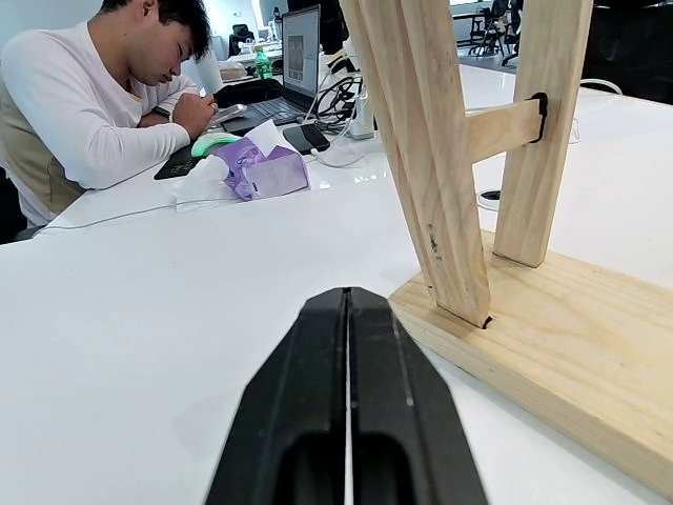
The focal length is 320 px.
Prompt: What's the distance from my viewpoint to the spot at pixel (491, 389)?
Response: Approx. 20.1 centimeters.

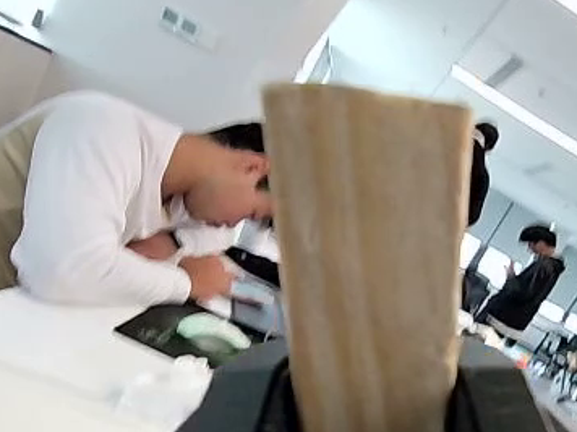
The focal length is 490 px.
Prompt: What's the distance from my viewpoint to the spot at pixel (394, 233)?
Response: Approx. 6.6 centimeters.

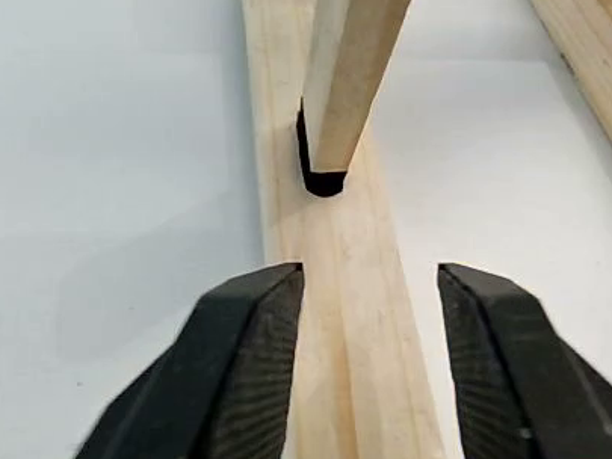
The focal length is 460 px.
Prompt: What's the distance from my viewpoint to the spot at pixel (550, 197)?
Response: Approx. 15.0 centimeters.

